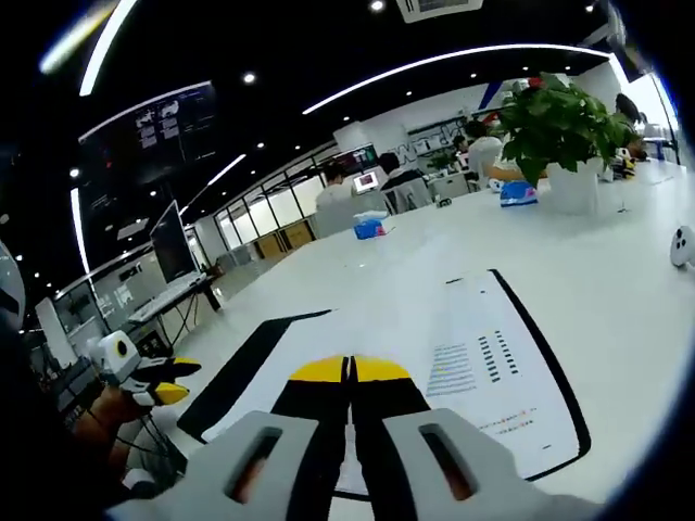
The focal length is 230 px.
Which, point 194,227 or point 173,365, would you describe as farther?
point 194,227

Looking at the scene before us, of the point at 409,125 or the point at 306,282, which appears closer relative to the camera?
the point at 306,282

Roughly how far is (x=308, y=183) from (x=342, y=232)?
444.1 cm

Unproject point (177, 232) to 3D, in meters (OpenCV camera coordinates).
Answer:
(-0.522, -0.076, 0.555)

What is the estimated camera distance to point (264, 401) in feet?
0.78

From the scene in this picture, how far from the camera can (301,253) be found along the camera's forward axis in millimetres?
1140

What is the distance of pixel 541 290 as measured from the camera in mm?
220

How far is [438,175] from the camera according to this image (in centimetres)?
265.4

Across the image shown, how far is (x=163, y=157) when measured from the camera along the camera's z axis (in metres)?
0.53

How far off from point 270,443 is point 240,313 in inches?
25.58

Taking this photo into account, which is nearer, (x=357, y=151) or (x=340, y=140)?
(x=357, y=151)

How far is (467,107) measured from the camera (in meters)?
3.77

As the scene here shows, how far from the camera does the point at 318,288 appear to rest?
1.876 feet

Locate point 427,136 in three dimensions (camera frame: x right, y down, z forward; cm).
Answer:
(172.0, -265.5, 428.3)

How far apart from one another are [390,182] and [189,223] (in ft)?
17.45

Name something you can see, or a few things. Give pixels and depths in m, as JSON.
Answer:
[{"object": "black mat", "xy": [234, 375], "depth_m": 0.316}]

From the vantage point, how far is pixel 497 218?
1.715 ft

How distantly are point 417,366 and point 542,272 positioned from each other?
9.30 inches
